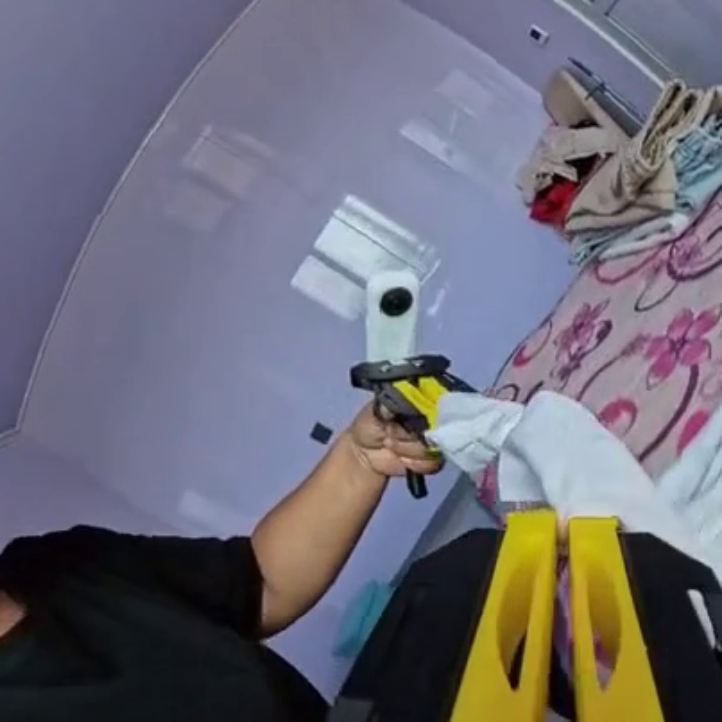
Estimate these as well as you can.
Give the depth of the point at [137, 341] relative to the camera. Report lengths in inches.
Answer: around 128.4 in
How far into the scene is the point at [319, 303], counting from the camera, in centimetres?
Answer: around 319.6 cm
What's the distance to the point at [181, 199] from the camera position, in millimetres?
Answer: around 3159 mm
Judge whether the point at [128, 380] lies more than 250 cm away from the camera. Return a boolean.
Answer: true
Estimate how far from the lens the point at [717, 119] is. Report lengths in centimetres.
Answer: around 76.4 cm
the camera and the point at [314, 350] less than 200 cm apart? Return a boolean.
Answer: false
